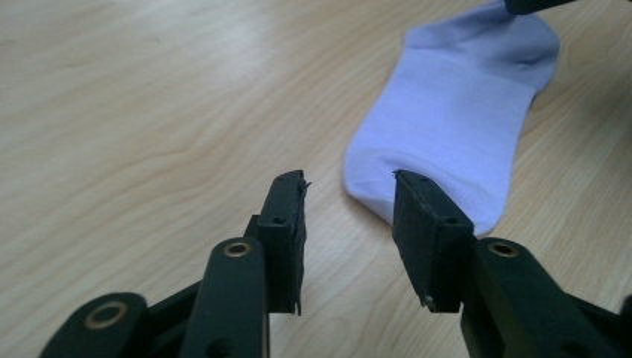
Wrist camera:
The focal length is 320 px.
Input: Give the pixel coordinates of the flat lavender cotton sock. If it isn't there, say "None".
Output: x=455, y=127
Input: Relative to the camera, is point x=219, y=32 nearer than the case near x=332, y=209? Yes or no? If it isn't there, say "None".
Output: None
